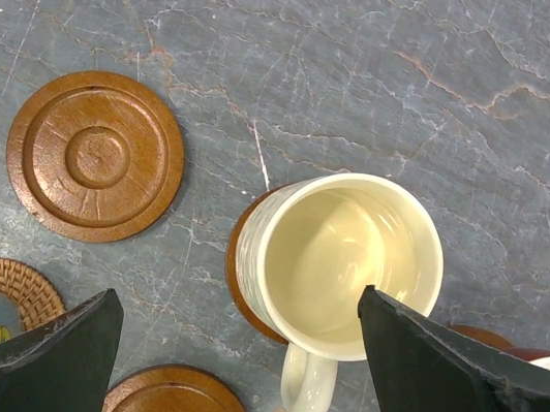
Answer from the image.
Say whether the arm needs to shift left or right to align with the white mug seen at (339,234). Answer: right
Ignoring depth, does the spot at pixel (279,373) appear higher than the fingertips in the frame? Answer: no
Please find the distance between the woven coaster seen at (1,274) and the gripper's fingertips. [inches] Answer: 7.8 inches
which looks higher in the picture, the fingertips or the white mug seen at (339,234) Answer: the white mug seen at (339,234)
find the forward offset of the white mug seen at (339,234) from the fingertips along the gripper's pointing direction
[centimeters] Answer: 11.2 centimeters
